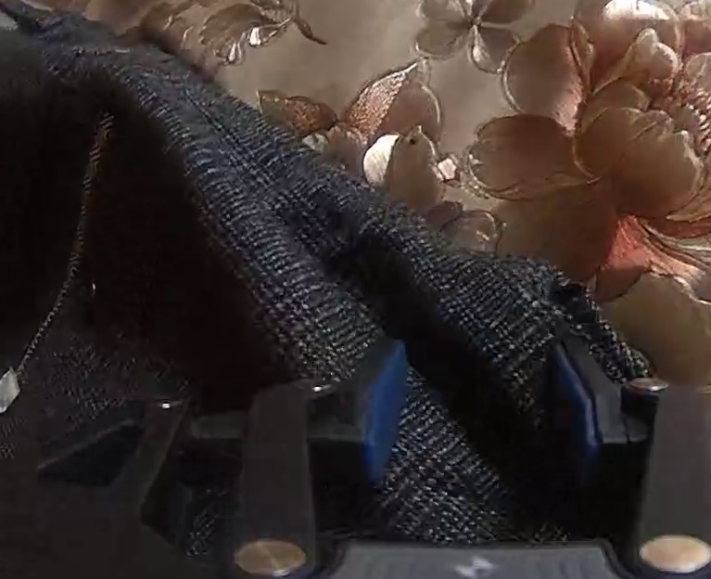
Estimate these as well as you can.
Input: farther from camera: pixel (292, 369) than pixel (121, 10)? (yes/no)
Output: No
Input: farther from camera: pixel (419, 109) than pixel (408, 290)? (yes/no)
Output: Yes
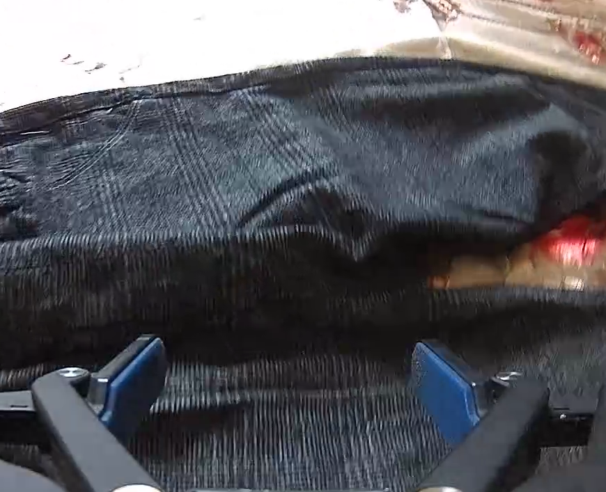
Input: farther from camera: pixel (595, 332) than pixel (482, 438)? (yes/no)
Output: Yes
Input: farther from camera: pixel (203, 295) than pixel (164, 42)? (yes/no)
Output: No
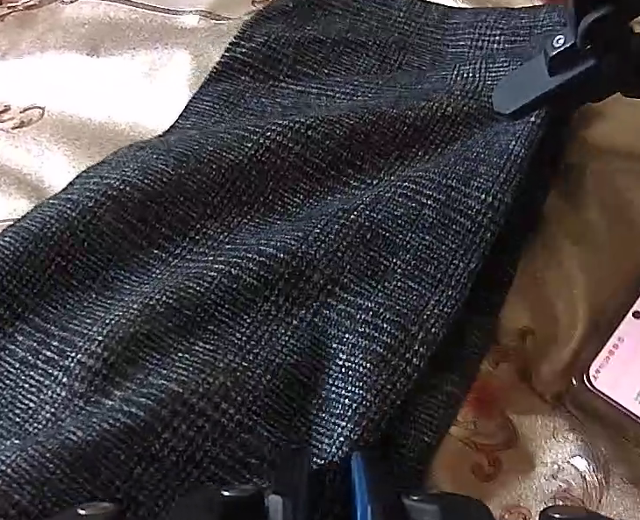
Input: farther from camera: pixel (9, 94) than pixel (95, 1)? (yes/no)
Output: No
Input: farther from camera: pixel (510, 367) than pixel (332, 45)? (yes/no)
Output: No
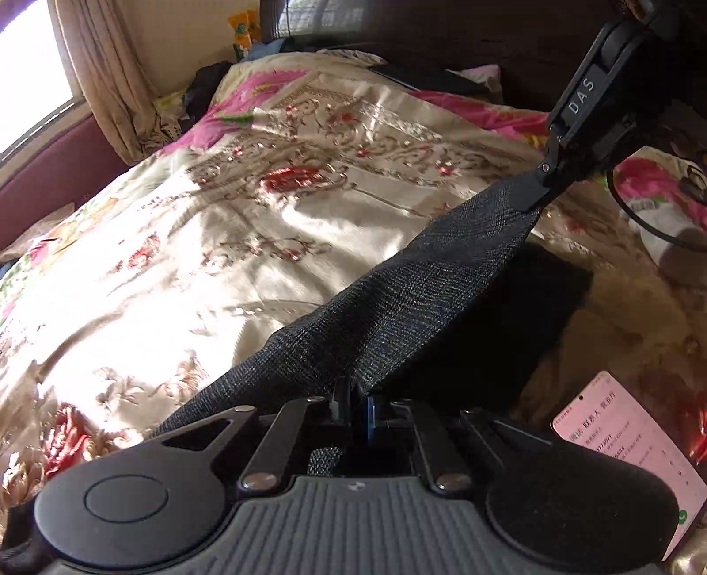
Input: farther from camera: pixel (565, 222) than pixel (435, 125)? (yes/no)
Output: No
Input: farther from camera: pixel (92, 155) than pixel (267, 247)? (yes/no)
Output: Yes
